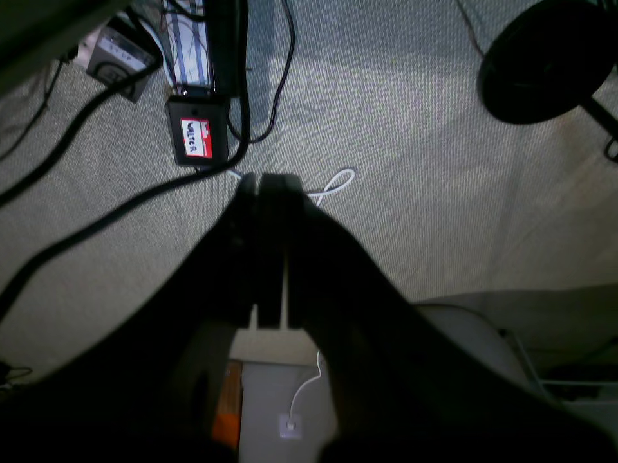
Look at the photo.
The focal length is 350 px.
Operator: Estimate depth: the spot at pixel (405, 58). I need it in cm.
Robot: The spot at pixel (405, 58) sits about 33.4cm away.
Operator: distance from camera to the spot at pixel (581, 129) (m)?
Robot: Estimated at 0.397m.
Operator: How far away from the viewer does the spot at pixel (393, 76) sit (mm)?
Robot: Close to 344mm.
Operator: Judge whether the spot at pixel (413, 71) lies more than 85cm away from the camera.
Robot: Nope
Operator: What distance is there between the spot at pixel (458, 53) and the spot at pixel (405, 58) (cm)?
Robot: They're about 4.7cm apart.
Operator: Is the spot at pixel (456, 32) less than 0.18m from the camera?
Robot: Nope
